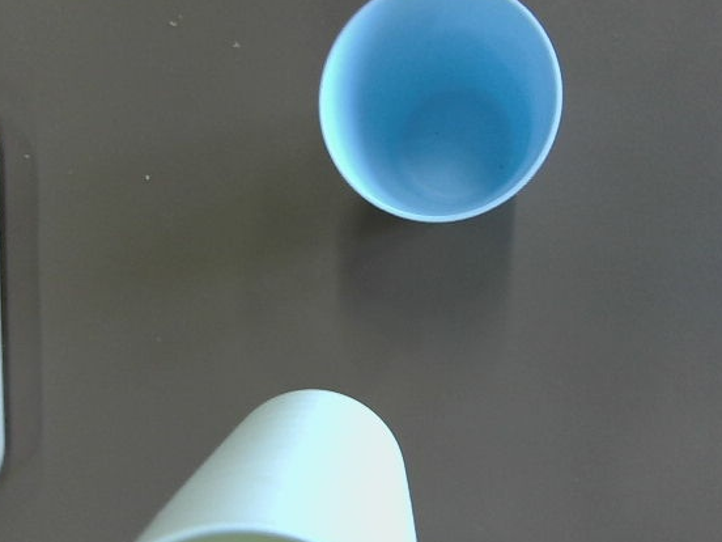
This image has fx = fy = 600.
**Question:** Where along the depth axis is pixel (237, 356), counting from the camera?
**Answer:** 295 mm.

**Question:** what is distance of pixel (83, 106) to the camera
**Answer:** 310 mm.

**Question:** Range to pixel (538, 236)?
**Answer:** 262 mm.

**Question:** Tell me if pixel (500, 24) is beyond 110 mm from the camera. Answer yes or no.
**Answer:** Yes.

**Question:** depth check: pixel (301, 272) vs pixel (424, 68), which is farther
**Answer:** Pixel (301, 272).

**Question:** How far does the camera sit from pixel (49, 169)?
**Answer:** 315 mm.

